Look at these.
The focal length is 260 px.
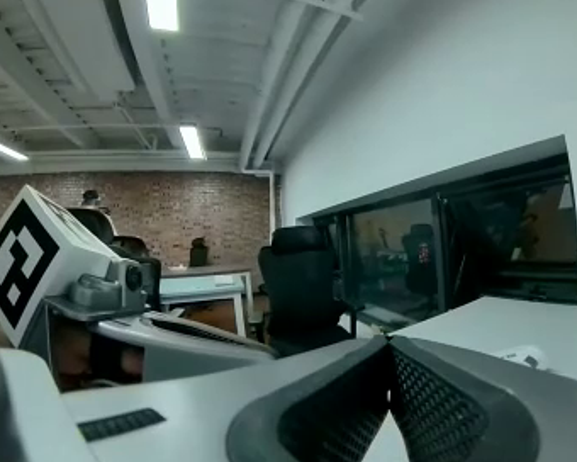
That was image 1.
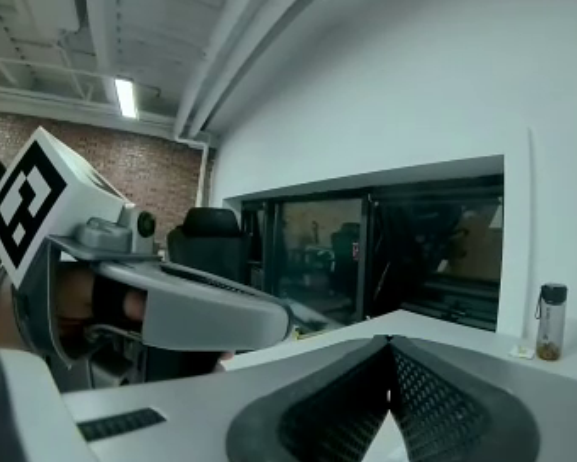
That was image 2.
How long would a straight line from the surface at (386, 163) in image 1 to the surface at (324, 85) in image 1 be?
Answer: 146.0 centimeters
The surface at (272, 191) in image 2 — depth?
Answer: 235.9 centimeters
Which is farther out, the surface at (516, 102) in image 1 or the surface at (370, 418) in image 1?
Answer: The surface at (516, 102) in image 1
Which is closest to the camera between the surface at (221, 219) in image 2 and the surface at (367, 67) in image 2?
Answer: The surface at (367, 67) in image 2
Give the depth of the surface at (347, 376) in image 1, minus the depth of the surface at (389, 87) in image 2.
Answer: -102.3 centimeters
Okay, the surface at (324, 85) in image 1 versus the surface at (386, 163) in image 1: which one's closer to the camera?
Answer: The surface at (386, 163) in image 1
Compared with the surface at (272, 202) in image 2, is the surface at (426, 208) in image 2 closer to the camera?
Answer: Yes
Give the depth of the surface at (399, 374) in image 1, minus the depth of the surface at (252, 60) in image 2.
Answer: -221.0 centimeters
